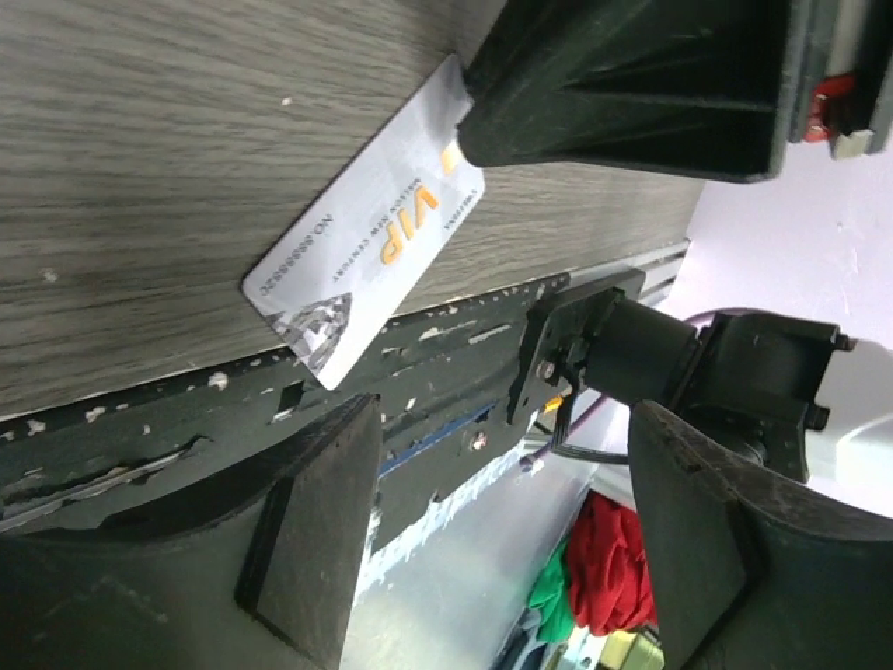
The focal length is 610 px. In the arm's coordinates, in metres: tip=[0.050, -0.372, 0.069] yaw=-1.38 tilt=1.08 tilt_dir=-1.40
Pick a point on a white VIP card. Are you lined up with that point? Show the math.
White VIP card: at (327, 286)
Where the gripper would land if it went straight down: (332, 334)
Offset right in the picture ≈ 0.004 m
Offset up in the picture ≈ 0.017 m
Picture right, in the arm's axes = (cos(yaw), sin(yaw)) = (cos(-1.38), sin(-1.38)) = (0.190, -0.982)
Picture up, in the arm's axes = (-sin(yaw), cos(yaw)) = (0.982, 0.190)
Move = offset right · picture right + offset up · picture up = 0.004 · (0.190, -0.982) + 0.017 · (0.982, 0.190) = (0.017, -0.001) m
New position = tip + move = (0.050, -0.372) + (0.017, -0.001) = (0.067, -0.373) m
Distance to move = √(0.017² + (-0.001)²) = 0.017 m
Lined up (within 0.02 m)? 0.017 < 0.02, so yes
